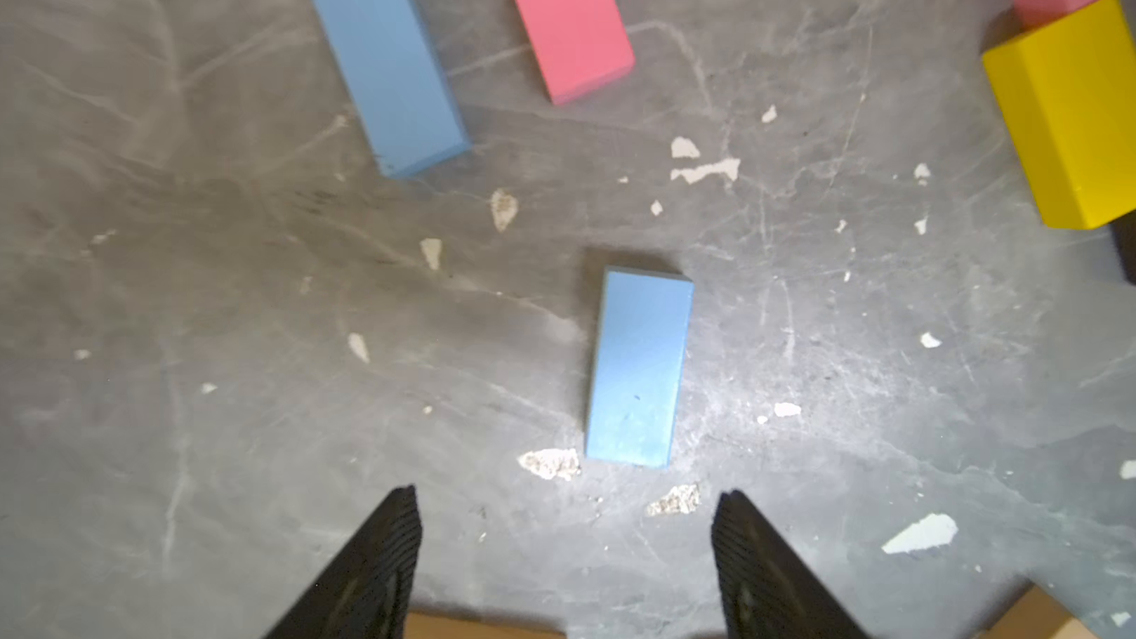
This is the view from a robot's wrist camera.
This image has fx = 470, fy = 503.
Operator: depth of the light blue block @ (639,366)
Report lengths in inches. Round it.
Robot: The camera is 6in from the light blue block @ (639,366).
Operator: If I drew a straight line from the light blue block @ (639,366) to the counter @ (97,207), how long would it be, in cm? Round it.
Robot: Just about 20cm.
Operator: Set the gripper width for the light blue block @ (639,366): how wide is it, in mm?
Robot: Something like 30mm.
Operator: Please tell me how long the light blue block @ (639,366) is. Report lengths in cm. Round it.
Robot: Around 6cm long.
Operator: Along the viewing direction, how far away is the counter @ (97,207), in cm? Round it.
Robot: Depth: 17cm.
